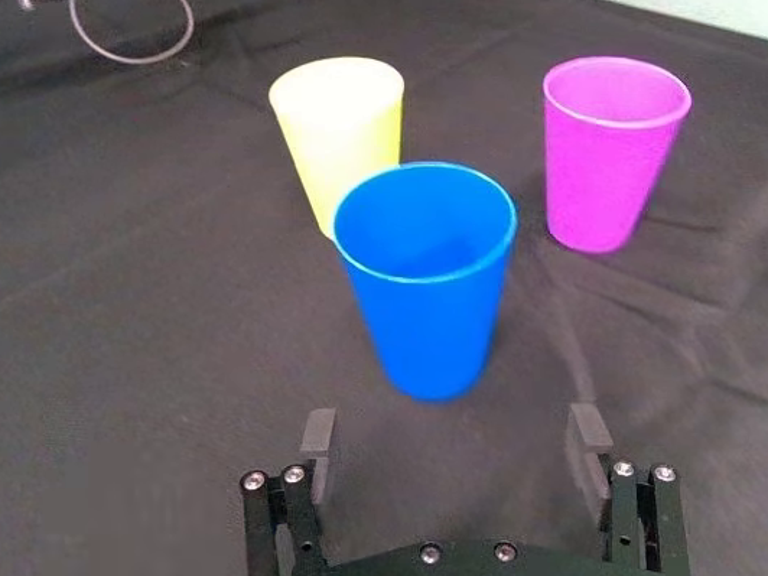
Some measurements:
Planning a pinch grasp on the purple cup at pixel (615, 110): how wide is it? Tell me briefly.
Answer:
The real-world width of the purple cup at pixel (615, 110) is close to 5.3 cm.
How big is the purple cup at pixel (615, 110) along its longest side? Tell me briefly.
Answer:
Judging from the image, the purple cup at pixel (615, 110) is about 9.5 cm long.
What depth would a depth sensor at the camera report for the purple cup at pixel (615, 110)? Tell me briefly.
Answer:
In this image, the depth of the purple cup at pixel (615, 110) is roughly 29.3 cm.
